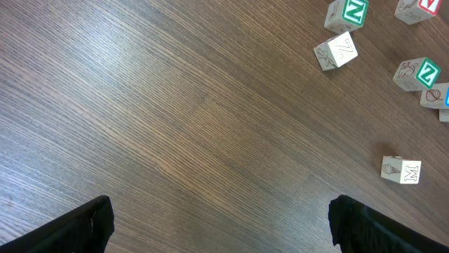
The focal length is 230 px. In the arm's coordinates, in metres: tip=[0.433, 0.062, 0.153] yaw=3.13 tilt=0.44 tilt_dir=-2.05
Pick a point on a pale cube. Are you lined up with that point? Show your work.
Pale cube: pixel (401, 169)
Spot straight below the gripper: (193, 147)
Offset right in the picture ≈ 0.257 m
Offset up in the picture ≈ -0.030 m
Picture right, in the arm's axes = (cos(yaw), sin(yaw)) = (cos(3.13), sin(3.13)) = (-1.000, 0.012)
Picture up, in the arm's axes = (-sin(yaw), cos(yaw)) = (-0.012, -1.000)
Move = offset right × picture right + offset up × picture up = 0.257 × (-1.000, 0.012) + (-0.030) × (-0.012, -1.000) = (-0.257, 0.033) m
New position = tip + move = (0.433, 0.062) + (-0.257, 0.033) = (0.176, 0.095) m
Length of the move = √((-0.257)² + 0.033²) = 0.259 m
Lined up (within 0.02 m)? 0.259 ≥ 0.02, so no
